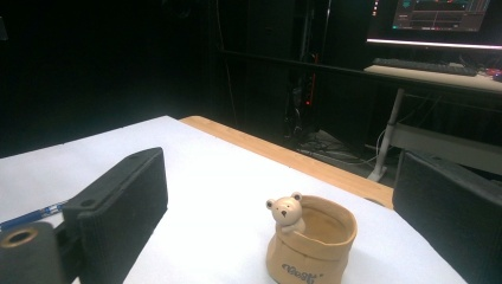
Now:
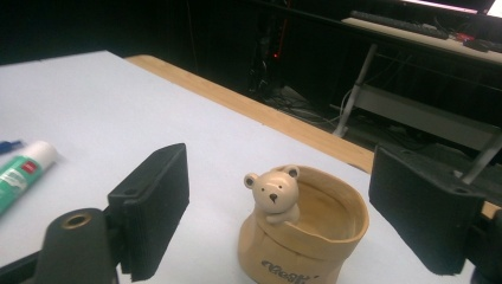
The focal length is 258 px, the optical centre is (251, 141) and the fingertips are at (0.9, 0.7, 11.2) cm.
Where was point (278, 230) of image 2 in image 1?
[290, 238]
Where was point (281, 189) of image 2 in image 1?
[288, 208]
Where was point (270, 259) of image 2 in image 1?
[287, 262]
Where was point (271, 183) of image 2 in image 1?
[283, 204]
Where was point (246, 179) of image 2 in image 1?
[267, 203]
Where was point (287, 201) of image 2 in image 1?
[293, 216]
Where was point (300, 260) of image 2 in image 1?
[307, 261]
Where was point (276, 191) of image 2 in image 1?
[285, 209]
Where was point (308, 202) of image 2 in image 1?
[319, 224]
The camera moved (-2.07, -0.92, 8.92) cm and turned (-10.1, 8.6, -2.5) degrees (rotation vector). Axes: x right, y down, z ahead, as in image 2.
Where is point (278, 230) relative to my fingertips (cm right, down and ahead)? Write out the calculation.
In image 1: (290, 238)
Lens distortion: small
Corrected for the turn = (290, 238) rotated by (10.1, -8.6, 2.5) degrees = (247, 189)
Disparity in y = 189 - 230 = -41 px
Pixels from centre = 189 - 141 = 48 px
Depth = (focal length * move down - pixels from centre * move ahead) / disparity = (258 * (-0.92) - 48 * 8.92) / (-41) = (-237.36 - 428.16) / (-41) = -665.52 / (-41) = 16.2 cm
Right of the camera = (x - centre x) * depth / focal length = (278 - 251) * 16.2 / 258 = 1.7 cm
Down from the camera = (y - centre y) * depth / focal length = (230 - 141) * 16.2 / 258 = 5.6 cm
From the fingertips = (right, down, depth) - fingertips = (1.7, 5.6, 16.2) - (0.9, 0.7, 11.2) = (0.8, 4.9, 5.0) cm
Between the fingers? no
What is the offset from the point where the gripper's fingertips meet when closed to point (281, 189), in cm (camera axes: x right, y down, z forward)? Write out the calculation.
In image 1: (288, 208)
Lens distortion: small
Corrected for the turn = (288, 208) rotated by (10.1, -8.6, 2.5) degrees = (247, 161)
Disparity in x = 247 - 281 = -34 px
Pixels from centre = 247 - 251 = -4 px
Depth = (focal length * move right - pixels from centre * move ahead) / disparity = (258 * (-2.07) - (-4) * 8.92) / (-34) = (-534.06 - (-35.68)) / (-34) = -498.38 / (-34) = 14.7 cm
Right of the camera = (x - centre x) * depth / focal length = (281 - 251) * 14.7 / 258 = 1.7 cm
Down from the camera = (y - centre y) * depth / focal length = (189 - 141) * 14.7 / 258 = 2.7 cm
From the fingertips = (right, down, depth) - fingertips = (1.7, 2.7, 14.7) - (0.9, 0.7, 11.2) = (0.8, 2.0, 3.5) cm
Between the fingers? no
